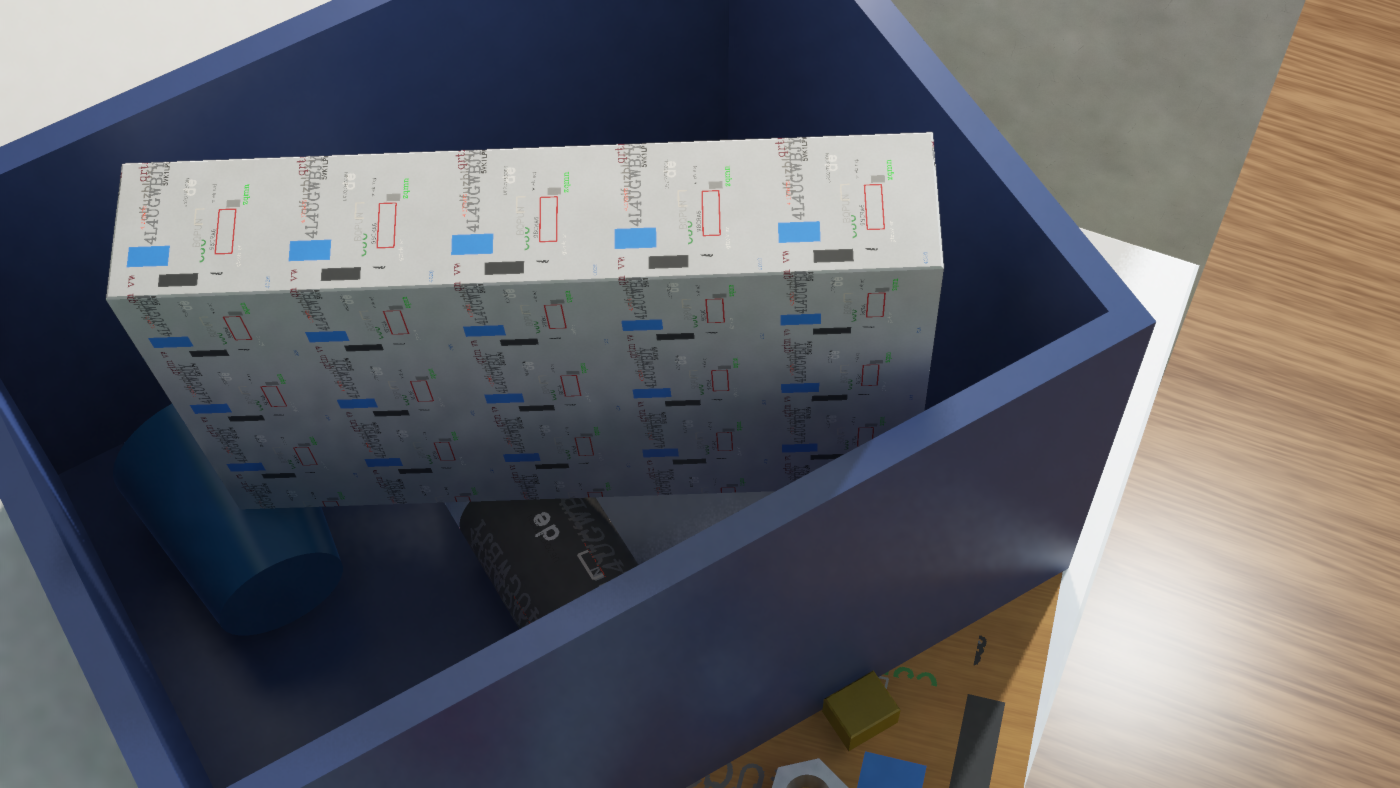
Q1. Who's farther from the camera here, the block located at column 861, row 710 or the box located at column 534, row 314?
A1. block

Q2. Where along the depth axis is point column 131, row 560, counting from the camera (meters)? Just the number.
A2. 0.966

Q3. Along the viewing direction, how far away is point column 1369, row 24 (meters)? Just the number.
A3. 2.150

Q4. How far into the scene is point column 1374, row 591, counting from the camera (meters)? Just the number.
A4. 1.832

